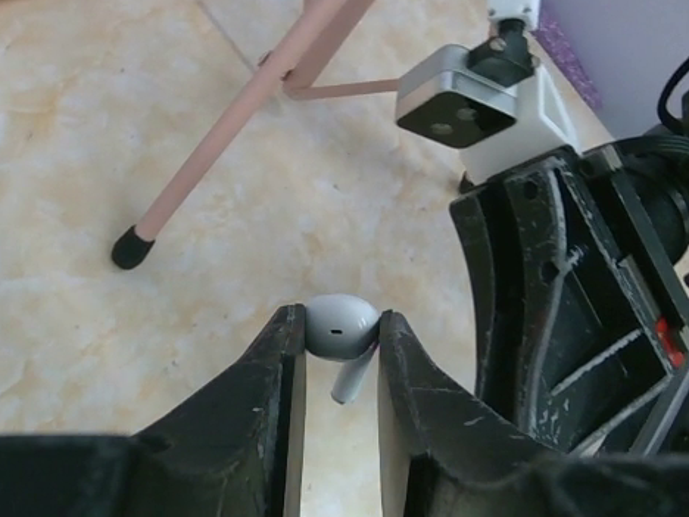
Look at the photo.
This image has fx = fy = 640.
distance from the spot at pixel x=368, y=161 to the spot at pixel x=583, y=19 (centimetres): 40.2
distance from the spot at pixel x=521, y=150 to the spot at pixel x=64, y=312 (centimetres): 27.2
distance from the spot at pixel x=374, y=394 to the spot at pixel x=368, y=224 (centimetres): 13.6
